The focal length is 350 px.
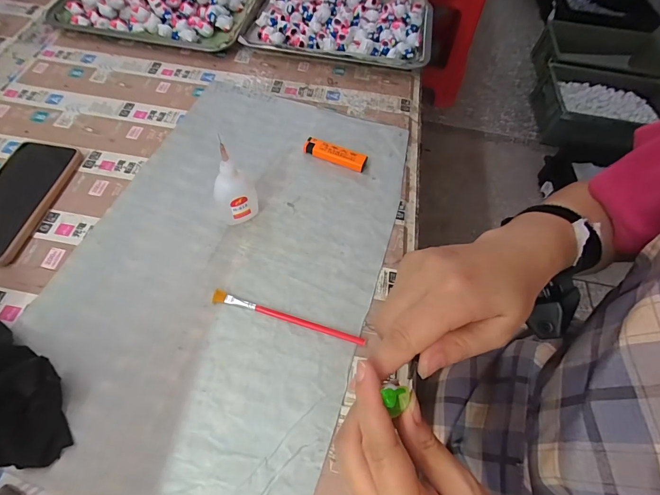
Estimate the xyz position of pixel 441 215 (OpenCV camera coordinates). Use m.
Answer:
(0.387, -0.114, 1.254)

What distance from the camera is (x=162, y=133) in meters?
0.446

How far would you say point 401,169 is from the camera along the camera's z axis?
0.445m

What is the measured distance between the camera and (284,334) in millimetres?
330

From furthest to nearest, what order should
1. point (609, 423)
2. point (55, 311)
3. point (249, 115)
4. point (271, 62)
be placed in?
point (271, 62) > point (249, 115) > point (55, 311) > point (609, 423)

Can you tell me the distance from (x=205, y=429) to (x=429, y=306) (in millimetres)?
215

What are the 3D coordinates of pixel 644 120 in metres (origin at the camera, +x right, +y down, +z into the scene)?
(1.248, -0.509, 1.466)

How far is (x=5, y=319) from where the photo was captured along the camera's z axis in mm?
312

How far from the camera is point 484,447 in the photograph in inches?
14.18

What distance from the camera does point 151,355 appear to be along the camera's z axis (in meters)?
0.308

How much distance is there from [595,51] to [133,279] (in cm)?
216.1

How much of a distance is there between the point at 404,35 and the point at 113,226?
0.504 metres

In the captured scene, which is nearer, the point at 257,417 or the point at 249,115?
the point at 257,417

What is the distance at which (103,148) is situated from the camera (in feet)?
1.391

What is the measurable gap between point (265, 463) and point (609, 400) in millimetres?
237

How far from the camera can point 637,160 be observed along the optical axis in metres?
0.281

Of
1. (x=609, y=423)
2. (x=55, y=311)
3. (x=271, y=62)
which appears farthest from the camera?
(x=271, y=62)

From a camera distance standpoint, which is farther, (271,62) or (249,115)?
(271,62)

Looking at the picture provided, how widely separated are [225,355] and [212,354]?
0.039 ft

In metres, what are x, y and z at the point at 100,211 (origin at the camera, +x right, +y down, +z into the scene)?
(-0.260, -0.040, 0.378)

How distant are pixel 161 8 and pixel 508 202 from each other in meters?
1.232

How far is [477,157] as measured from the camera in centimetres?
145.8

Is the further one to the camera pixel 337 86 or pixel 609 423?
pixel 337 86
